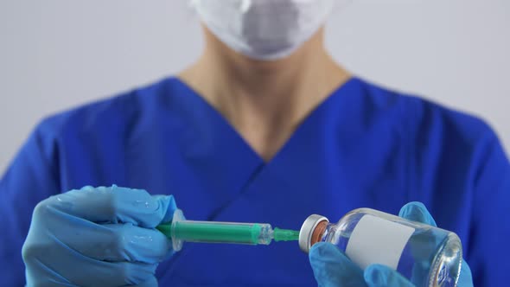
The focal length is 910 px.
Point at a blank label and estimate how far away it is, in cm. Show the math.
Location: (378, 242)
Edges: (346, 249), (413, 232)
Span in the image = √((413 − 346)² + (249 − 232)²) = 69 px
Actual span ≈ 3.4 cm
Distance = focal length × actual span ÷ span in the image = 910 × 3.4 ÷ 69 = 44.8 cm
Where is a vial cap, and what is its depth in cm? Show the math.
Location: (309, 231)
Edges: (301, 249), (317, 214)
Span in the image = √((317 − 301)² + (249 − 214)²) = 38 px
Actual span ≈ 2.0 cm
Distance = focal length × actual span ÷ span in the image = 910 × 2.0 ÷ 38 = 47.9 cm
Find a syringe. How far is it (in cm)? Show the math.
Location: (222, 232)
Edges: (158, 228), (298, 235)
Span in the image = √((298 − 158)² + (235 − 228)²) = 140 px
Actual span ≈ 7.7 cm
Distance = focal length × actual span ÷ span in the image = 910 × 7.7 ÷ 140 = 50.0 cm
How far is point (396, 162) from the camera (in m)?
0.643
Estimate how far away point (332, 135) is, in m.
0.663
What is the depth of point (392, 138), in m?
0.660
